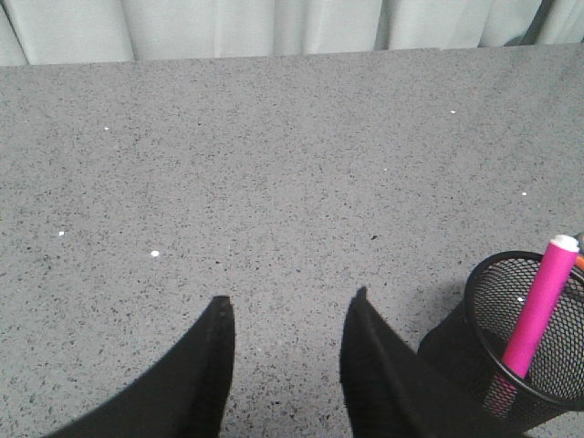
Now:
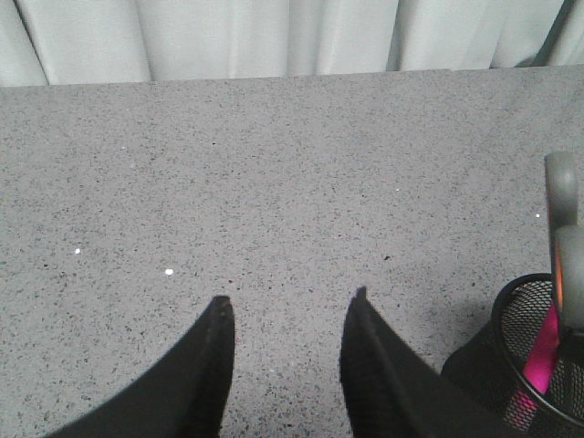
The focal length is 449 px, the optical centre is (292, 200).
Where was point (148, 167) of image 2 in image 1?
[132, 148]
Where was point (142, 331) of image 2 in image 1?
[128, 313]
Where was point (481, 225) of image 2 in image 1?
[468, 204]
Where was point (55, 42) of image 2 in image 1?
[33, 20]
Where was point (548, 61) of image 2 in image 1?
[537, 39]
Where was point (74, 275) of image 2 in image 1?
[58, 257]
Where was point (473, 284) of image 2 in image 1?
[459, 262]
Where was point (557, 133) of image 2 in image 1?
[545, 112]
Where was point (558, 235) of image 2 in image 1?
moved
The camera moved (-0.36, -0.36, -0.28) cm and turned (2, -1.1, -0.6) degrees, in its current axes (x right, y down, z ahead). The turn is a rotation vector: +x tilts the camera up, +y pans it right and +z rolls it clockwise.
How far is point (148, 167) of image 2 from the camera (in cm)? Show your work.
Same point in image 1: (132, 148)
Lens distortion: small
With the camera's turn undone = (132, 148) rotated by (-2, 1.1, 0.6) degrees = (143, 163)
Shift in x = 143 - 148 = -5 px, too small to triangulate
Depth by eye ~ 41.8 cm
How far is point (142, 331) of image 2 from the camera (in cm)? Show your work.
Same point in image 1: (128, 313)
Lens distortion: small
With the camera's turn undone = (128, 313) rotated by (-2, 1.1, 0.6) degrees = (135, 327)
Shift in x = 135 - 142 = -7 px, too small to triangulate
Depth by eye ~ 31.6 cm
